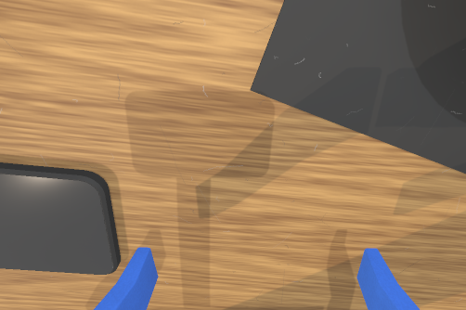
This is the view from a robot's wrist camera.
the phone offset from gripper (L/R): 5 inches to the left
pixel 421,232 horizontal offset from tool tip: 4 inches to the right
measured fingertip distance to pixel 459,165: 4 inches
